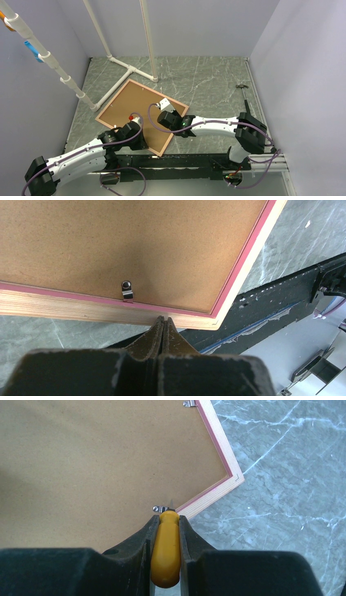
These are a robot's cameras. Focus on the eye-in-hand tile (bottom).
depth check: the spot at pixel <196, 500> vs the table located at <285, 482>, which is farther
the table located at <285, 482>
i need the depth for the spot at pixel <242, 473>
approximately 265 millimetres
So how far away from us is the spot at pixel <331, 477> in this picture?
approximately 338 millimetres
How far apart are the table located at <285, 482> and the spot at pixel <49, 510> in real space, point to point?
approximately 336 millimetres
how far away is the spot at pixel <183, 448> from the spot at pixel <331, 477>
approximately 315 millimetres
For this image, is the camera closer to the spot at pixel <334, 409> or not, when compared with the spot at pixel <183, 448>?
nope
